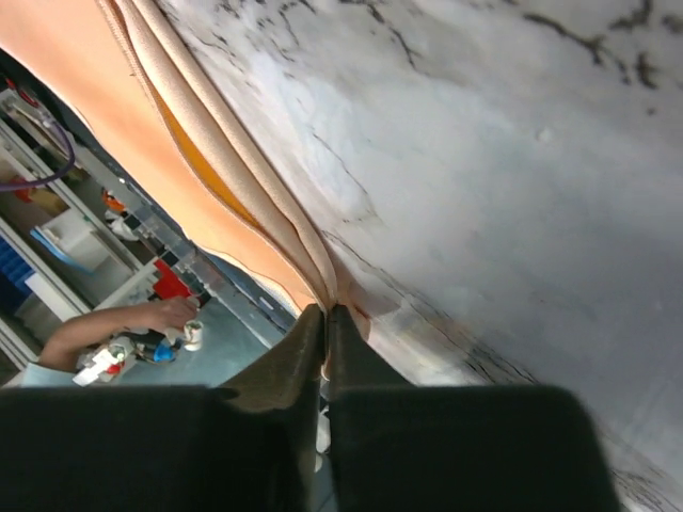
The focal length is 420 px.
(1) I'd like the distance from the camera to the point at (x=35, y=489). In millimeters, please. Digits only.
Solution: 29
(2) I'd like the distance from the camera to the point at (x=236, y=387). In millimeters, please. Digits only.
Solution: 77
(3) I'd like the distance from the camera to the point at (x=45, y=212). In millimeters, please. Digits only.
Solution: 2186
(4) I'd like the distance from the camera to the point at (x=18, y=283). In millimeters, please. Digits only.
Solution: 2032
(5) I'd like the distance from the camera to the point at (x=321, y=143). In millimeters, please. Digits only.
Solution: 86
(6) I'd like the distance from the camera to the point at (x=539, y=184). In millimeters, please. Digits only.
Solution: 53
